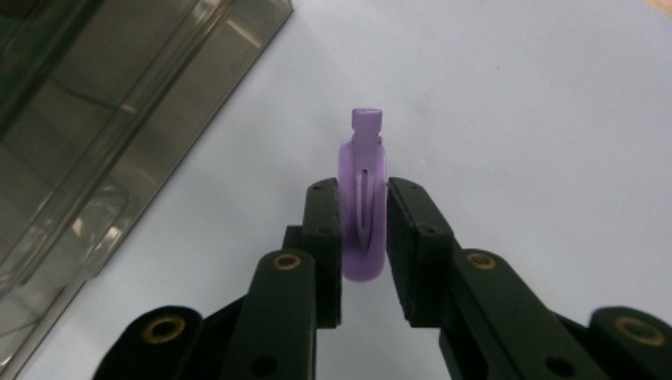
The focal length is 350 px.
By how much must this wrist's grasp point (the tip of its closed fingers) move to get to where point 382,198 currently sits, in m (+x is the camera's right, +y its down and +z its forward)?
(0.005, -0.006, -0.012)

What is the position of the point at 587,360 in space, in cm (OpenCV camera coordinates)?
(3.6, 2.4, 4.8)

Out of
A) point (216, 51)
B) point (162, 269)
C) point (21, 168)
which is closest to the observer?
point (21, 168)

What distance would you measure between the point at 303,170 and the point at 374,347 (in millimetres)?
73

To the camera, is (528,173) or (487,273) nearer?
(487,273)

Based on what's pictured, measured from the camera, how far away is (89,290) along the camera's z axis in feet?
0.46

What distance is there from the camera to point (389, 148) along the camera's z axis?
0.13 m

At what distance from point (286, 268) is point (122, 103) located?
72 mm

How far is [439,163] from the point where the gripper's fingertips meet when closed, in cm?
4.0

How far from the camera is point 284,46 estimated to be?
0.447ft

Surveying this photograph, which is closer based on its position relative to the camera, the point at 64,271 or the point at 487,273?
the point at 487,273

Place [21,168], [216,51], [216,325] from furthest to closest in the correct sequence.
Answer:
[216,51] → [21,168] → [216,325]

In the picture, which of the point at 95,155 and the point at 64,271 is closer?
the point at 95,155

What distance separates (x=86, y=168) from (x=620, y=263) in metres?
0.18

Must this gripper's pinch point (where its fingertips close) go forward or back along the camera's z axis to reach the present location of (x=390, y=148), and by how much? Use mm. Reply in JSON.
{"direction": "forward", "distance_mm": 19}

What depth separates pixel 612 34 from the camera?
0.12 meters

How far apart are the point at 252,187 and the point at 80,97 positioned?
0.06 meters

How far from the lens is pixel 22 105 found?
0.254 ft

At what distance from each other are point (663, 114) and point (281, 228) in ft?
0.48

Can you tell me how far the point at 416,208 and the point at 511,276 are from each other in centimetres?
2.7

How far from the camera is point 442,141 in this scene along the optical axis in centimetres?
12.9

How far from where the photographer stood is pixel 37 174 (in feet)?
0.29

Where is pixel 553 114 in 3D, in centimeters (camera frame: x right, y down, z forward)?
(8.1, -2.8, 12.6)

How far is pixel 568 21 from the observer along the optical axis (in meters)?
0.13

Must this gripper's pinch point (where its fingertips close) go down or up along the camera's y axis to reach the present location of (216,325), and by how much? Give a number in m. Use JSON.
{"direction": "down", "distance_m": 0.017}

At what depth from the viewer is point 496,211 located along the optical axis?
12.7 centimetres

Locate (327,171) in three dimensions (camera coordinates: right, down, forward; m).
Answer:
(-0.003, -0.007, 0.133)
